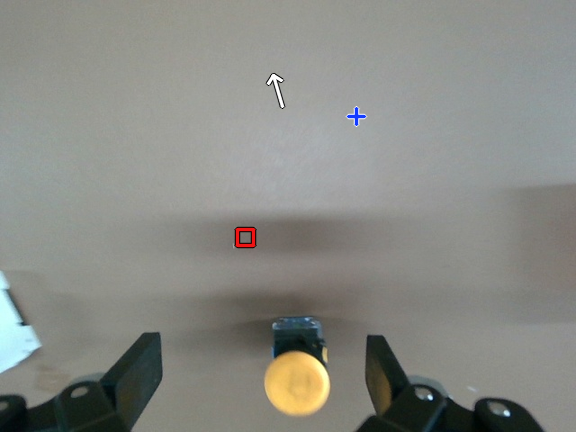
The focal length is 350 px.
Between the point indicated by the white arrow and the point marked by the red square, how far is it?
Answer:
13.0 centimetres
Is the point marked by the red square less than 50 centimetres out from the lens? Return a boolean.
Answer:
true
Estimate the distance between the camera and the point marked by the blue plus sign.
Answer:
27.3 centimetres
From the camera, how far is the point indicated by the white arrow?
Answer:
27.1 centimetres
